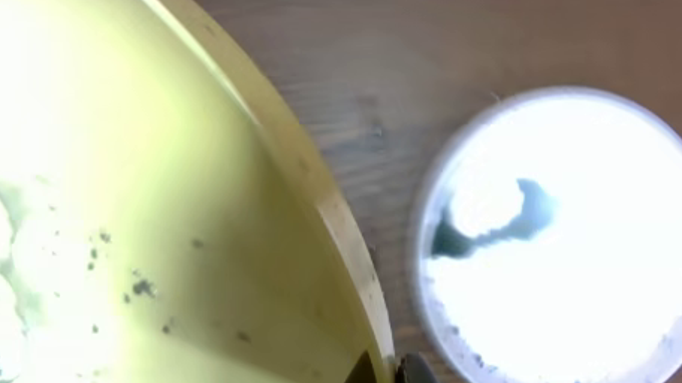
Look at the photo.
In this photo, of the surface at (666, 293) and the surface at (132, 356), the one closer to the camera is the surface at (132, 356).
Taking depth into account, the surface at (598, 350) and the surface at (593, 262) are 2.1 inches apart.
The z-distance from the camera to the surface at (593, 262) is 11.3 inches.
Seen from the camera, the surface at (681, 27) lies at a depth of 12.0 inches.
